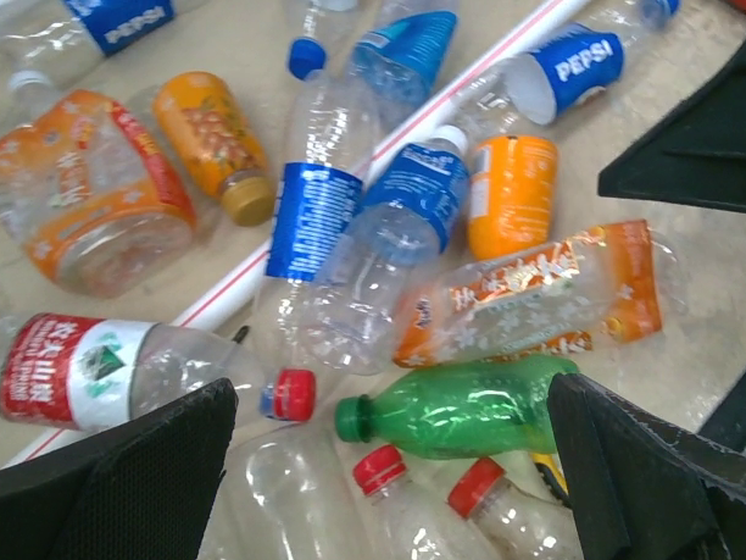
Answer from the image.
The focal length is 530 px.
Sweeping across the image from its right edge, which of the green bottle near x=461, y=409 or the blue cap near x=307, y=55 would the gripper draw level with first?
the green bottle
To guide a person at the camera from the blue cap near x=307, y=55 to the green bottle near x=461, y=409, do I say go left or right?
right
